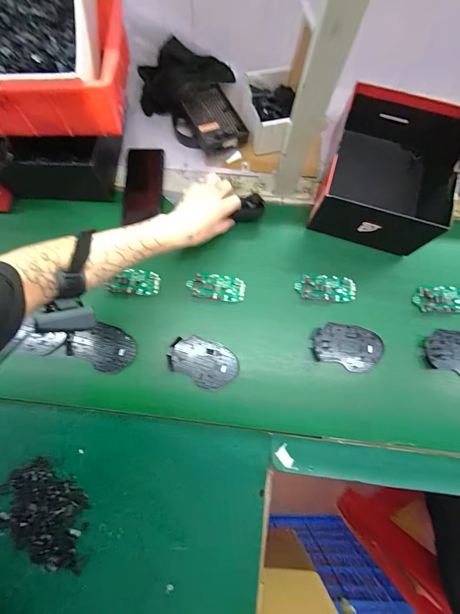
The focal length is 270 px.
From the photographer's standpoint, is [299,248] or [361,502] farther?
[361,502]

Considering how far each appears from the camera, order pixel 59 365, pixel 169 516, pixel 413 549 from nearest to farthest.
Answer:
pixel 169 516 → pixel 59 365 → pixel 413 549

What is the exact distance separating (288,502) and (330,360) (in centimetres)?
99.9

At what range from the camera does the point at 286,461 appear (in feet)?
1.352

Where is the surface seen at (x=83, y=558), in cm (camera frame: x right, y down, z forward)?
(-21.5, 36.6, 37.2)

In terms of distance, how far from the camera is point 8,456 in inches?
15.40

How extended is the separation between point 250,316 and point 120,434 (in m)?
0.286

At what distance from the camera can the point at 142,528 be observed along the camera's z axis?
15.26 inches

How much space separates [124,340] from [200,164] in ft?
1.204

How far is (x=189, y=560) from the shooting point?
1.245 ft

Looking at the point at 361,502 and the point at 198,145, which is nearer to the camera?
the point at 198,145

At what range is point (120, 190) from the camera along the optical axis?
523 mm

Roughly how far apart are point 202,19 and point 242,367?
793 mm

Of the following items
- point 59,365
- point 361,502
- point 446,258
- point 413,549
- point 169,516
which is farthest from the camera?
point 361,502

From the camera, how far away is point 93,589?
1.213 ft

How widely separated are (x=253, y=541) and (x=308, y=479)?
38.41 inches

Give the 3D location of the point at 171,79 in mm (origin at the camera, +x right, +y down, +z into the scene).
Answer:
(-113, -429, 516)

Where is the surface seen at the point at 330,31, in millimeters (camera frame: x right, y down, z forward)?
(97, -268, 278)

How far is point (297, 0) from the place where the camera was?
0.664m

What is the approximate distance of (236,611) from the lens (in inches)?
14.13

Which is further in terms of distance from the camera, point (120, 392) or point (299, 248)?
point (299, 248)

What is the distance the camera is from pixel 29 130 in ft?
1.367

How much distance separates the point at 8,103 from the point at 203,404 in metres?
0.529
